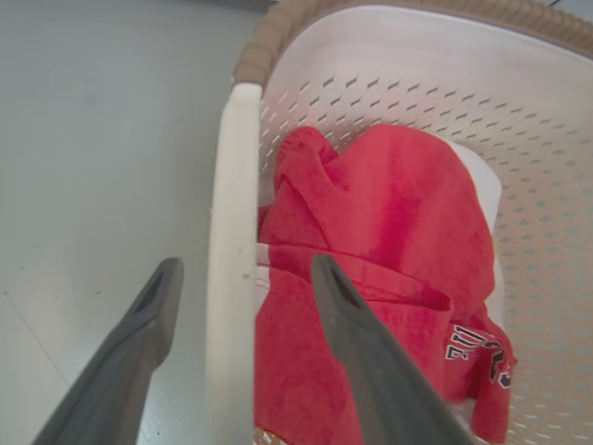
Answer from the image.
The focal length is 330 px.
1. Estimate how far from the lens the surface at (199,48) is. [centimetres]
25 cm, roughly.
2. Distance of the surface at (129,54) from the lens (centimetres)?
Approximately 24 cm.
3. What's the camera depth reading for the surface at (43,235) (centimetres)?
Around 21 cm.
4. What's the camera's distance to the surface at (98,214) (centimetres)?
About 23 cm from the camera.
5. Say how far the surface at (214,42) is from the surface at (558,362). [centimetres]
About 34 cm.
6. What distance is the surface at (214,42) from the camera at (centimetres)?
Estimated at 25 cm.
